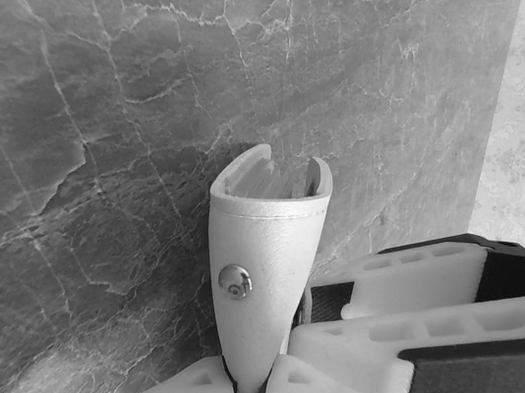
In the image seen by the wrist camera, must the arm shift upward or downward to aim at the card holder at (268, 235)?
up
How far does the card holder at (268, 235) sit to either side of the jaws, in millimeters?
right 4 millimetres
